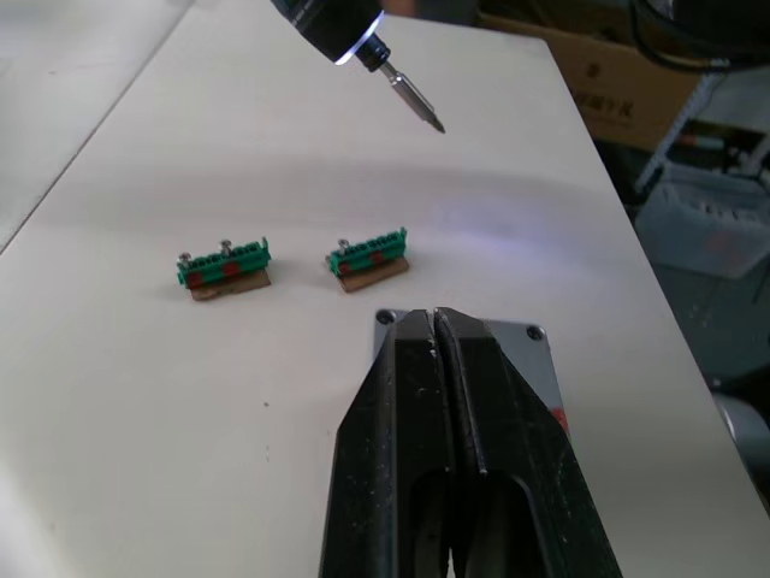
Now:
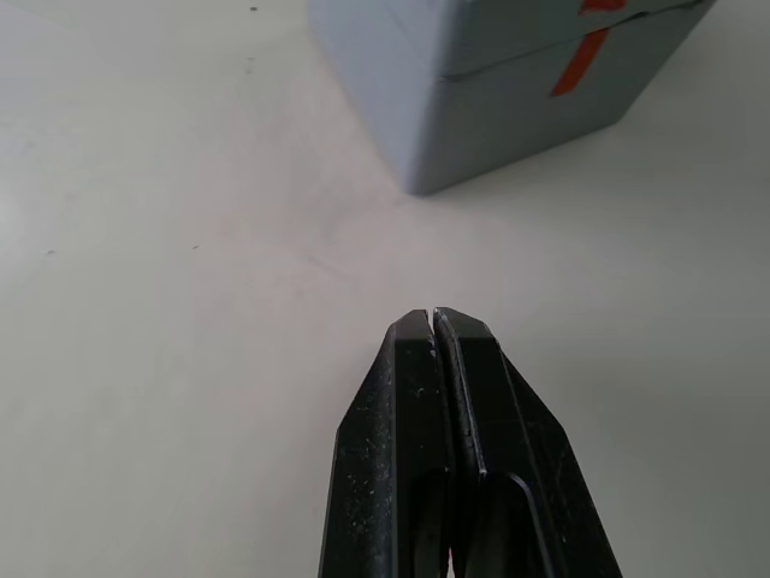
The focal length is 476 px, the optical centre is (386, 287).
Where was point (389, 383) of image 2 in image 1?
on the gripper
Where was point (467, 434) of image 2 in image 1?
on the gripper
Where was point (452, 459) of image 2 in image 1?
on the gripper
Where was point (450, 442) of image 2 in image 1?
on the gripper
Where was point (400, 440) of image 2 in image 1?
on the gripper
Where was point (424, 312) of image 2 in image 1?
on the gripper
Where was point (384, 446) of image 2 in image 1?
on the gripper
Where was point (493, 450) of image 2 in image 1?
on the gripper
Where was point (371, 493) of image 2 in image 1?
on the gripper
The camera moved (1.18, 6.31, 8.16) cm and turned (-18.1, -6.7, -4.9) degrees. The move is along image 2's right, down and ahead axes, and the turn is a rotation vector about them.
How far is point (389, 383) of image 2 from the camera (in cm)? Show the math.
Match in image 1: it moves with the camera, so can't triangulate
Depth by eye: about 6.9 cm
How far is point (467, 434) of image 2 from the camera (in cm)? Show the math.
Match in image 1: it moves with the camera, so can't triangulate
Depth by eye: about 6.3 cm
